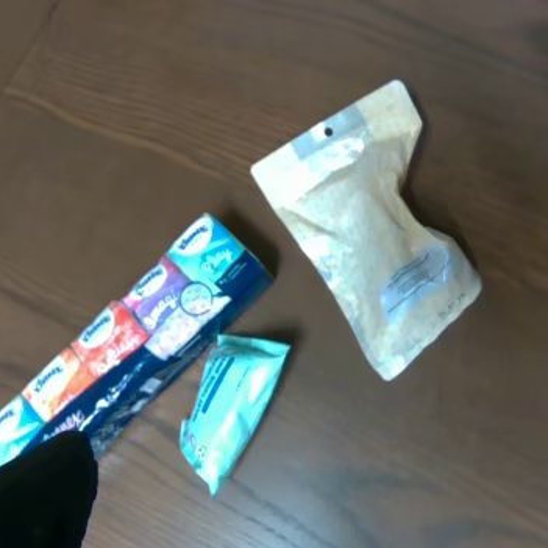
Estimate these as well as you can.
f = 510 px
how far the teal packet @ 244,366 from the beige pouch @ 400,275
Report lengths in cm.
14.3
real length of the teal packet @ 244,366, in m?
0.116
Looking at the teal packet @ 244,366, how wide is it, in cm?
5.1
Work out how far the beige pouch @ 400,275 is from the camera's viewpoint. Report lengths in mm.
405
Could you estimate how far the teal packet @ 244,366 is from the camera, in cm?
39.9
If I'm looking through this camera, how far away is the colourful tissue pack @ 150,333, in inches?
16.0
